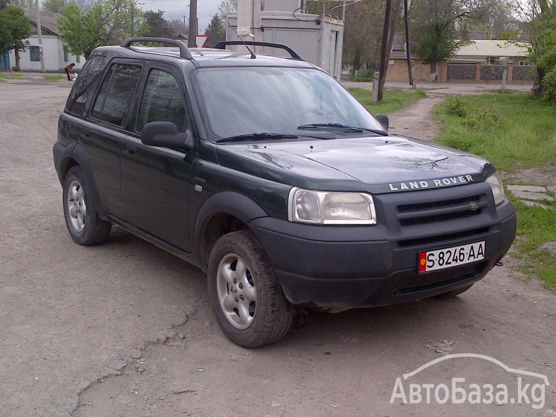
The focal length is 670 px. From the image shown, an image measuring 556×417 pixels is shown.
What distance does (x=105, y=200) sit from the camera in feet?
18.9

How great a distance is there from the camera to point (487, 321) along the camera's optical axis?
4738mm

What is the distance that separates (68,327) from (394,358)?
2166 millimetres

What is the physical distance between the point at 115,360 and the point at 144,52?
274cm

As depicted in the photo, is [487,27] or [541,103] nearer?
[541,103]

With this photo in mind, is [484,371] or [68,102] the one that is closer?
[484,371]

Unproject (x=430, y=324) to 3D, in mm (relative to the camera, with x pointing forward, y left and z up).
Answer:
(4621, -1058, -809)

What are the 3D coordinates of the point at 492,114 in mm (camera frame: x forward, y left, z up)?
(18844, -6081, 2652)

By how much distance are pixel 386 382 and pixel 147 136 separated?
2226mm

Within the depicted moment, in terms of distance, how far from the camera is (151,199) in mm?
5004

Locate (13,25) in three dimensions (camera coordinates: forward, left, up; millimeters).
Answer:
(58469, 23208, 16100)

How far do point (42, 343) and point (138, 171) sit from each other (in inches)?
59.8

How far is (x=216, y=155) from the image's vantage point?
4367mm

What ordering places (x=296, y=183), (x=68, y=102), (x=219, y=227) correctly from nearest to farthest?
(x=296, y=183), (x=219, y=227), (x=68, y=102)

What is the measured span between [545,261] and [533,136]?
9288 mm

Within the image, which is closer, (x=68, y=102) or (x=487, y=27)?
(x=68, y=102)

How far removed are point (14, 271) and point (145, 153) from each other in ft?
5.33

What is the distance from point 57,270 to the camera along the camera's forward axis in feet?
18.5

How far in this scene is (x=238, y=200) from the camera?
4.07 meters

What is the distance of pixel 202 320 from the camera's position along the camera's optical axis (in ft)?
15.4

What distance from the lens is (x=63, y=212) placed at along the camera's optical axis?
7.45m

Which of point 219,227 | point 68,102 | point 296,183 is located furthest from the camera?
point 68,102

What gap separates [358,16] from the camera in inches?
2375
